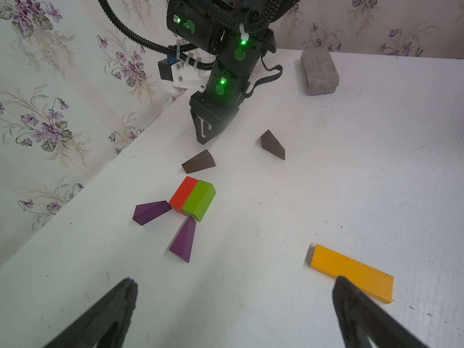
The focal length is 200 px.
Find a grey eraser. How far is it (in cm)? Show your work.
Pixel: (319, 71)
Edge pixels: (304, 72), (335, 68)
Size in pixels = √((335 − 304)² + (72 − 68)²) = 31 px
True size ≈ 7.2 cm
Depth = focal length × true size / size in pixels = 200 × 7.2 / 31 = 46.5 cm
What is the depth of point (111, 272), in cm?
33.2
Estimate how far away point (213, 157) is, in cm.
43.5
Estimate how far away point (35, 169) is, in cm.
41.5
